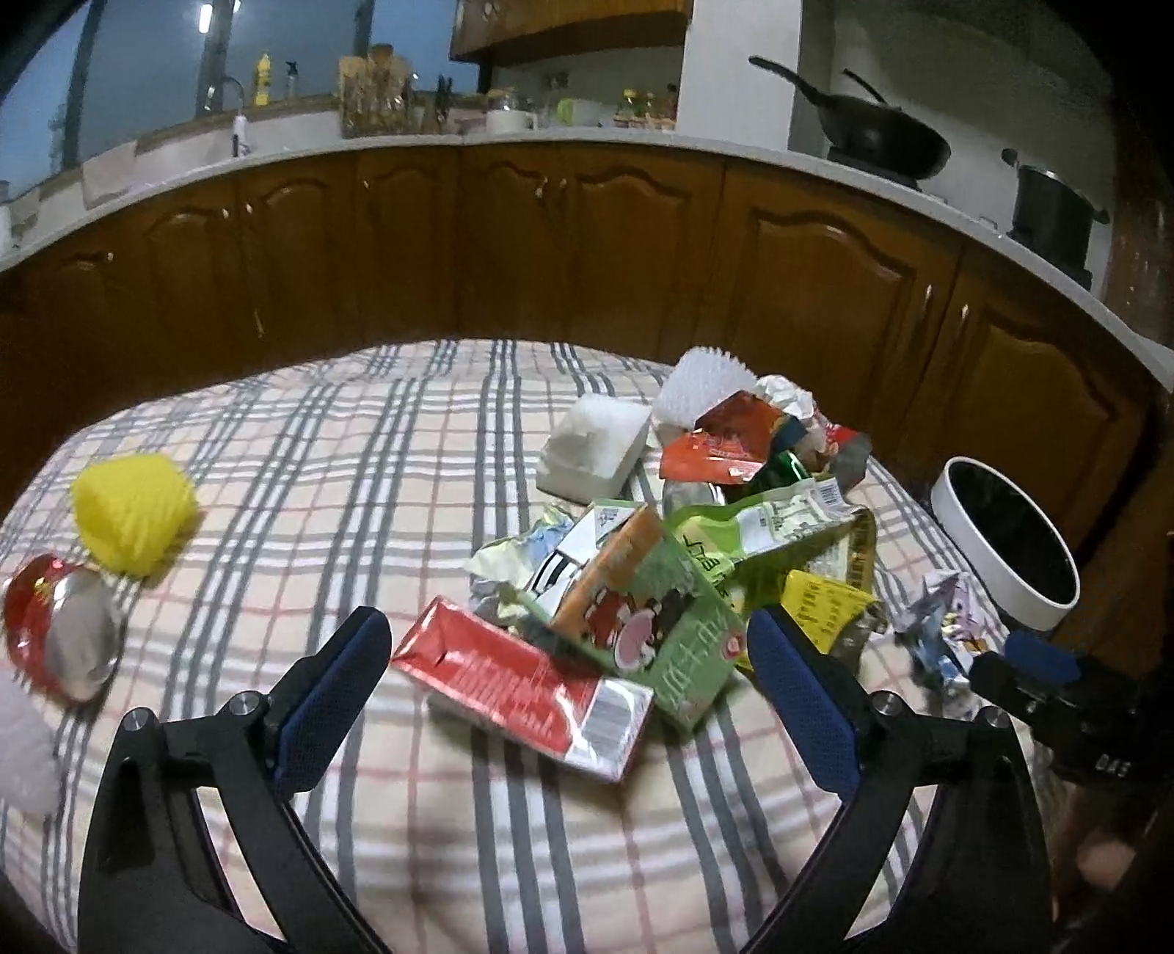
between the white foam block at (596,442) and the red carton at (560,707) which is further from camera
The white foam block is further away.

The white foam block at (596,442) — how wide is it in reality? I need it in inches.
Approximately 2.1 in.

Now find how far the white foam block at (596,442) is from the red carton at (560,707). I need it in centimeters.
I get 17.0 cm.

